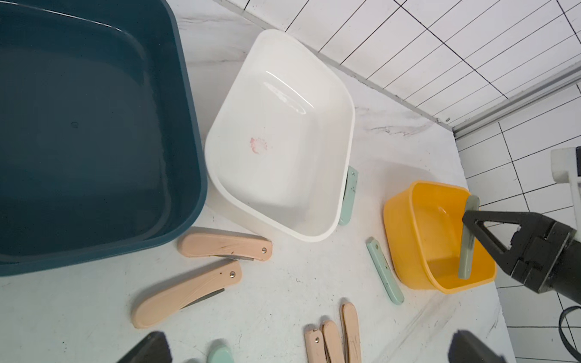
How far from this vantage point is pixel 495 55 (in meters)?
0.590

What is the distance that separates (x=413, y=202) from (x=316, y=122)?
244 millimetres

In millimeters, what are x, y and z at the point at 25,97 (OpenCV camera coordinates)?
(-217, -65, 247)

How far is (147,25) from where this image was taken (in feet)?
0.978

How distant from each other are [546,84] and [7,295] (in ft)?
3.194

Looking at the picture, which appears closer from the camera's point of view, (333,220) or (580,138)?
(333,220)

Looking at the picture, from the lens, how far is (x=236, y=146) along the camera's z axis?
354 millimetres

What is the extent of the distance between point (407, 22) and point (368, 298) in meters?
0.446

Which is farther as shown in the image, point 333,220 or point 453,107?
point 453,107

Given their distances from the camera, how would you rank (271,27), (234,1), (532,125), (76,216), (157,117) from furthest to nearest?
(532,125)
(271,27)
(234,1)
(157,117)
(76,216)

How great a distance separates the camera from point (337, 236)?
1.325ft

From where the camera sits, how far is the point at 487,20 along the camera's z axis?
0.515 meters

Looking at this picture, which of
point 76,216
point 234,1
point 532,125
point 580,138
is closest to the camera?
point 76,216

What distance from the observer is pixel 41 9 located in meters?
0.272

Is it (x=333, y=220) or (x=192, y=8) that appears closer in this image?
(x=333, y=220)

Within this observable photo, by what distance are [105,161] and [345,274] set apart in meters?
0.302

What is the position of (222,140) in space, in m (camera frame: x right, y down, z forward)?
(-0.078, -0.045, 0.345)

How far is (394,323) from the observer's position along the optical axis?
16.33 inches

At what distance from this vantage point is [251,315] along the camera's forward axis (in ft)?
0.984

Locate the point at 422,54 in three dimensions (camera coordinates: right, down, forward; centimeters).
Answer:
(27.1, -24.2, 57.9)

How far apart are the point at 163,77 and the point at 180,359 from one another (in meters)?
0.248

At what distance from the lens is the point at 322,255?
376 millimetres

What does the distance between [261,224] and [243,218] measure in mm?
19
